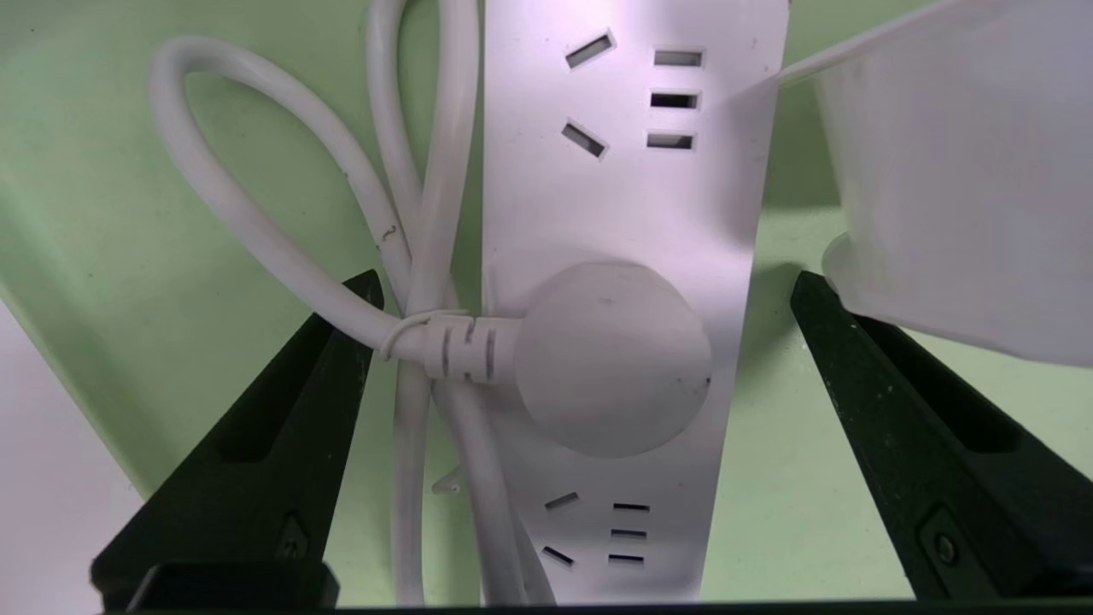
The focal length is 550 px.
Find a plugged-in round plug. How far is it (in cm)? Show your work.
Pixel: (612, 364)
Edge pixels: (514, 360), (710, 360)
Span in the image = 710 - 514 = 196 px
True span ≈ 3.1 cm
Depth = focal length · true span / span in the image = 550 · 3.1 / 196 = 8.7 cm
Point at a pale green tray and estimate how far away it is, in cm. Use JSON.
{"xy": [157, 317], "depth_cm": 14.1}
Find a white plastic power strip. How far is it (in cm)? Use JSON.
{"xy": [632, 86], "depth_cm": 8.9}
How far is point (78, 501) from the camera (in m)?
0.162
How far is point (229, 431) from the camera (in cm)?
7.8
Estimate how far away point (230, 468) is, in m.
0.072
